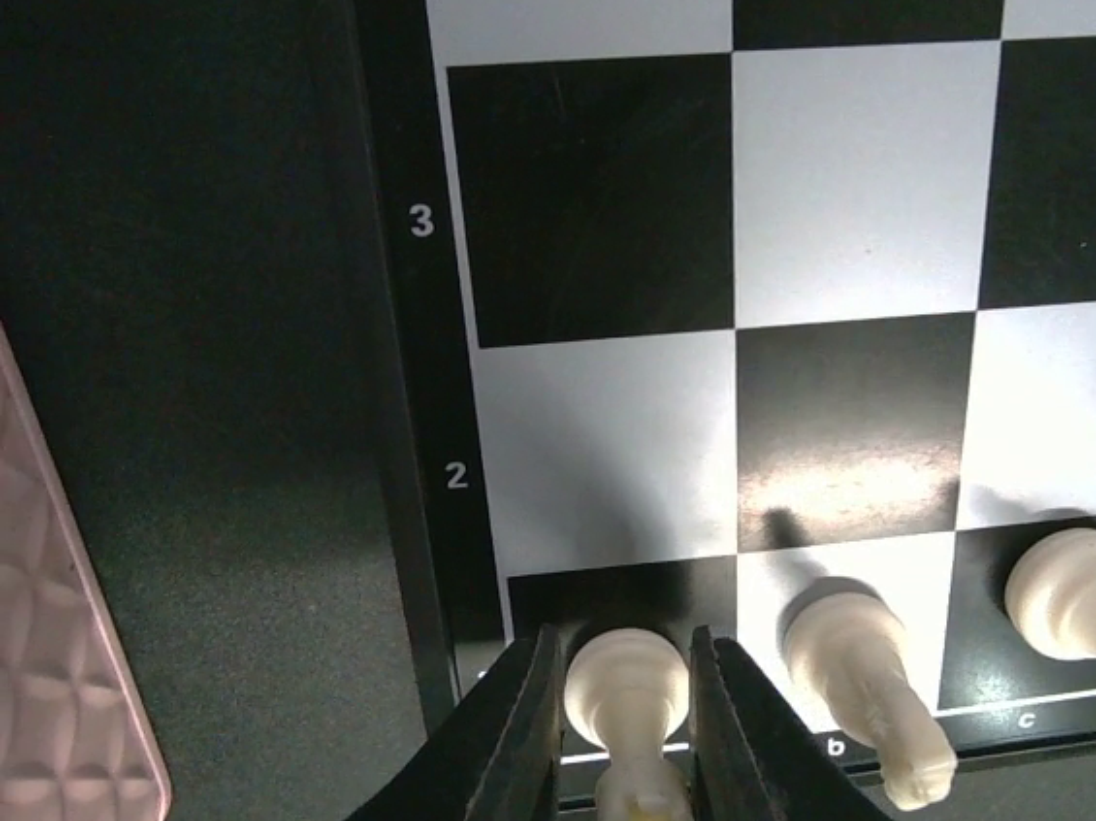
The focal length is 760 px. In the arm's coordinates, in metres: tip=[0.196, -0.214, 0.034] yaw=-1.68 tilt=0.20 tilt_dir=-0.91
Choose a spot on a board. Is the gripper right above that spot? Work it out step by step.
Board: at (817, 262)
Where the gripper would land: (627, 674)
Offset right in the picture ≈ 0.025 m
Offset up in the picture ≈ 0.050 m
Picture right, in the arm's axes = (cos(yaw), sin(yaw)) = (cos(-1.68), sin(-1.68)) = (-0.109, -0.994)
Picture up, in the arm's axes = (-sin(yaw), cos(yaw)) = (0.994, -0.109)
Move = offset right × picture right + offset up × picture up = 0.025 × (-0.109, -0.994) + 0.050 × (0.994, -0.109) = (0.047, -0.030) m
New position = tip + move = (0.196, -0.214) + (0.047, -0.030) = (0.243, -0.244) m
Length of the move = √(0.047² + (-0.030)²) = 0.056 m
Lined up (within 0.02 m)? 0.056 ≥ 0.02, so no
